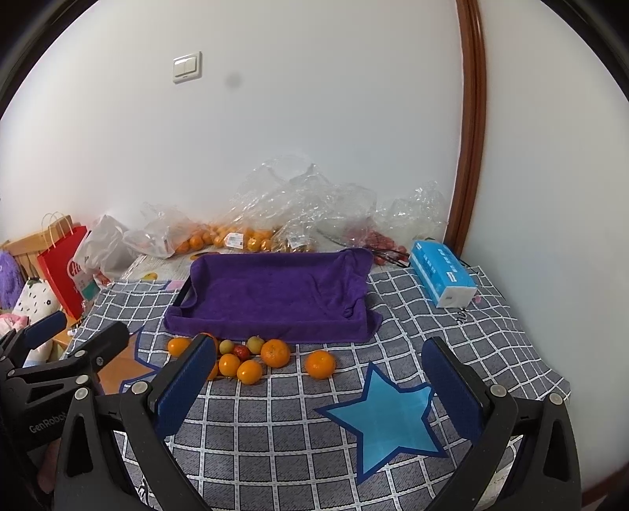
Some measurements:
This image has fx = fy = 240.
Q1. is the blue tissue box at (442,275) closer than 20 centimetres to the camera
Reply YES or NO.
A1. NO.

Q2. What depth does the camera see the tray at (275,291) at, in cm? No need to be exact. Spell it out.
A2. Forty-seven centimetres.

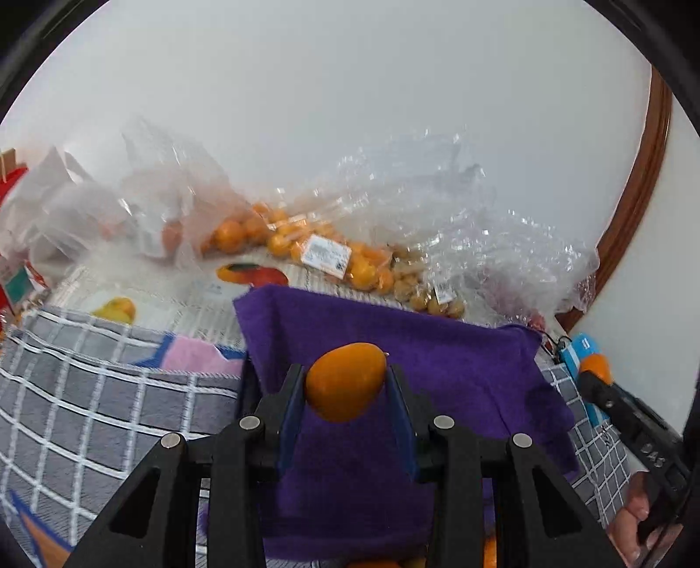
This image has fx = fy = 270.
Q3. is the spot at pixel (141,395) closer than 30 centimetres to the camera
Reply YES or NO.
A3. YES.

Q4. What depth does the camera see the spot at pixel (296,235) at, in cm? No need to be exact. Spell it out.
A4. Thirty-two centimetres.

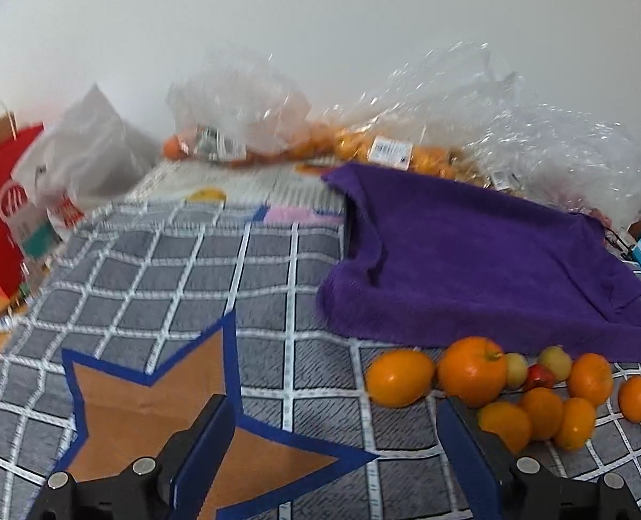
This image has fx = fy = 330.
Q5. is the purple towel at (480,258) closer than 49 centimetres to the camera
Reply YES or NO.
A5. YES.

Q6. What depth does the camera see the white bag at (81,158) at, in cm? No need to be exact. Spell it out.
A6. Thirty-eight centimetres.

